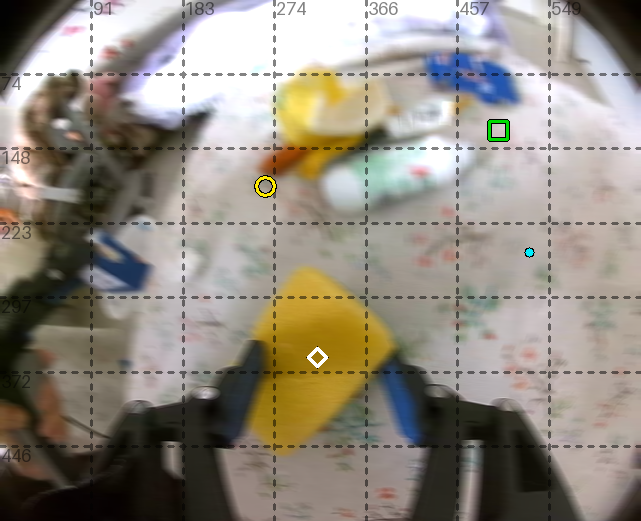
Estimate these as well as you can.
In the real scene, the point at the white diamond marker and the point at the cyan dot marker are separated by 16.2 centimetres, point to point.
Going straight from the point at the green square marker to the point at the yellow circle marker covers 24.3 centimetres.
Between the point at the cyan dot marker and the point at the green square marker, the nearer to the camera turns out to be the point at the cyan dot marker.
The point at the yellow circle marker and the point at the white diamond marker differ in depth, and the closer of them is the point at the white diamond marker.
